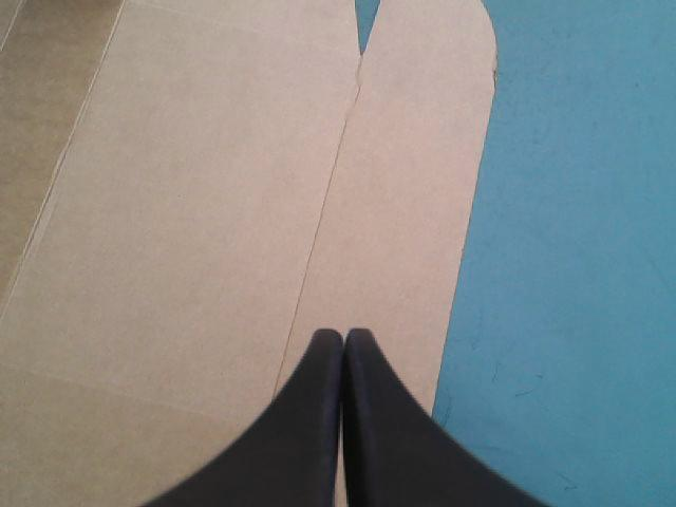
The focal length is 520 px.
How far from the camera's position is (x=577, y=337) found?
0.329 metres

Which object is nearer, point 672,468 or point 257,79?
point 672,468

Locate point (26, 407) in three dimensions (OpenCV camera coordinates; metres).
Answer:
(-0.194, 0.112, 0.331)

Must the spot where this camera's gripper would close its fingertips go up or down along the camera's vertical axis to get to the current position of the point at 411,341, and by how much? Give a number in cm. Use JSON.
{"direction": "down", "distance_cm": 4.0}

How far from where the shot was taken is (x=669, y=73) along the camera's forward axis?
1.223 ft

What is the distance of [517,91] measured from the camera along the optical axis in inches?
14.78

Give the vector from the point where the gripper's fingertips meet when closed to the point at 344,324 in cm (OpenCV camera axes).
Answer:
(0.4, 3.0, 21.5)

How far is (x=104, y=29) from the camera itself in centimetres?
40.4

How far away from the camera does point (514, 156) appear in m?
0.362

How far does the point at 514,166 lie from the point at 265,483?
13.11 inches

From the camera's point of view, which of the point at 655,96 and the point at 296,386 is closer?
the point at 296,386

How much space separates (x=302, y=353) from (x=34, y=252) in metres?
0.195

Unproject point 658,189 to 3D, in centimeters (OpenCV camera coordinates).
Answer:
(21.5, -2.6, 35.2)

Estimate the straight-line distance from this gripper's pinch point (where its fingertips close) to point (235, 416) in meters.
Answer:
0.228

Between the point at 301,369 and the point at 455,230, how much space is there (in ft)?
0.880

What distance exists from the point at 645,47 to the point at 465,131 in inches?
5.76

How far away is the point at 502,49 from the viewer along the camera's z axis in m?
0.385

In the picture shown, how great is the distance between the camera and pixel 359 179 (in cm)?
36.3

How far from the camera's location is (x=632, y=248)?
0.342 metres

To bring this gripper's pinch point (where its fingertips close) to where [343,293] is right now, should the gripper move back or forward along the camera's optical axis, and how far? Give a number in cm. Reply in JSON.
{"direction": "forward", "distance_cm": 22.0}

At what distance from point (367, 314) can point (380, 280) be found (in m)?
0.024

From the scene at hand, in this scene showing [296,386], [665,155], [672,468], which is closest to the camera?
[296,386]

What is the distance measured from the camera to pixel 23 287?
351mm

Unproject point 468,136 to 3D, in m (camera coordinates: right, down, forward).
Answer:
(0.093, -0.065, 0.368)

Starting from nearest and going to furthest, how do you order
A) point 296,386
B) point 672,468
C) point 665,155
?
point 296,386, point 672,468, point 665,155

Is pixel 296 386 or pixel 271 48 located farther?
pixel 271 48

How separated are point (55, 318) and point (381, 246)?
0.220 meters
